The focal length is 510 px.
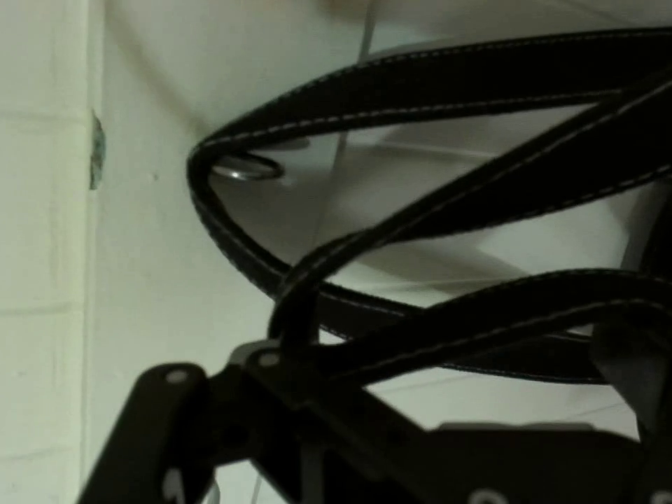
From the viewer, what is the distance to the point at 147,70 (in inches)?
6.62

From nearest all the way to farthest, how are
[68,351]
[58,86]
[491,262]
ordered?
[58,86] → [68,351] → [491,262]

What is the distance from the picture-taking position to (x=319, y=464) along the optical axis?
0.319ft

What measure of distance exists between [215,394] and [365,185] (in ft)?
0.478

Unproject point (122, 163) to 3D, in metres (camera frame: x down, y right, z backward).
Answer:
(-0.030, -0.073, -0.179)

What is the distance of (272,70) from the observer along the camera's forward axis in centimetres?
18.4

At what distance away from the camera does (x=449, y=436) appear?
8.5 cm

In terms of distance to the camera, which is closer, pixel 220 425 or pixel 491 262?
pixel 220 425

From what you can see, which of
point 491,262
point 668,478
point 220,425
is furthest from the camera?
point 491,262

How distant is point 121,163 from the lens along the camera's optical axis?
17.9 cm

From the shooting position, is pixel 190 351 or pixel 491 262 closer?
pixel 190 351

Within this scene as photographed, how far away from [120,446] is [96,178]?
11.6cm

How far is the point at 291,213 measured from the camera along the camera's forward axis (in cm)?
22.4

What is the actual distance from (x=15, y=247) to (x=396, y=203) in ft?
0.528

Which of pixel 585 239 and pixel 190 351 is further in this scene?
pixel 585 239

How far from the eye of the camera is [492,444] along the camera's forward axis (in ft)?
0.295

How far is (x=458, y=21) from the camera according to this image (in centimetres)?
22.1

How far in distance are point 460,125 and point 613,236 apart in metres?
0.165

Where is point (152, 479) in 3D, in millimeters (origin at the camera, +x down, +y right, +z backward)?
(35, -28, -81)

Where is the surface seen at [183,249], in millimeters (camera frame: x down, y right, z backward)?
(-1, -60, -205)

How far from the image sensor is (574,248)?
32.6cm

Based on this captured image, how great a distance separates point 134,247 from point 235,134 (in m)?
0.059

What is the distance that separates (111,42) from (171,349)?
126 millimetres
